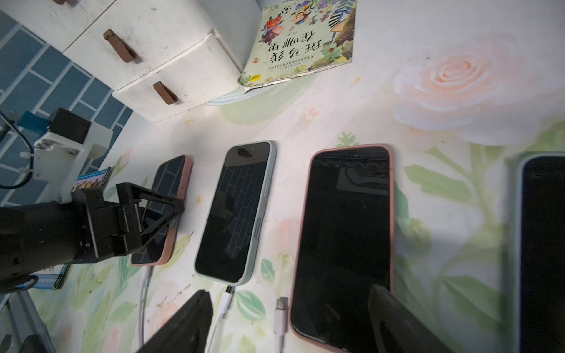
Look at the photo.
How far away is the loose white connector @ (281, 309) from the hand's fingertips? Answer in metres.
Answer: ~0.085 metres
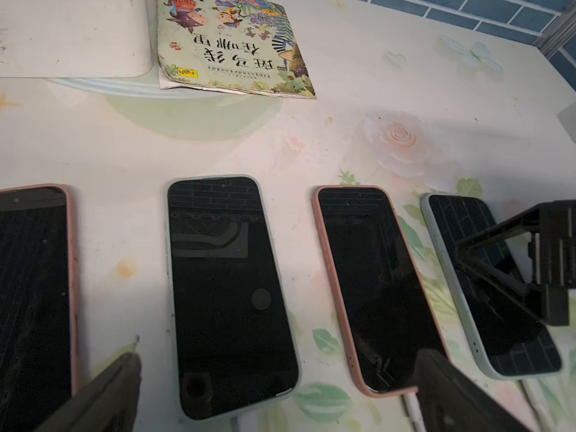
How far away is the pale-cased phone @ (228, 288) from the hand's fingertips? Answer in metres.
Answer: ~0.100 metres
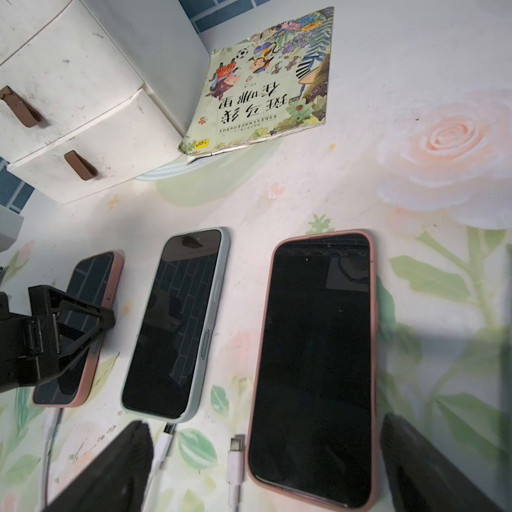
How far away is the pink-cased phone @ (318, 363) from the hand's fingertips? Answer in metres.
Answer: ~0.088 metres
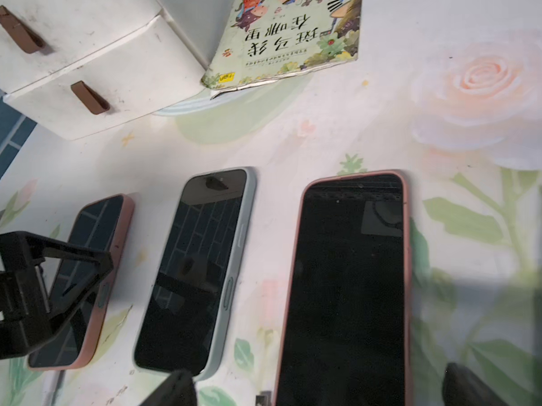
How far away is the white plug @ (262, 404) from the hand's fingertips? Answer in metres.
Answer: ~0.105 metres
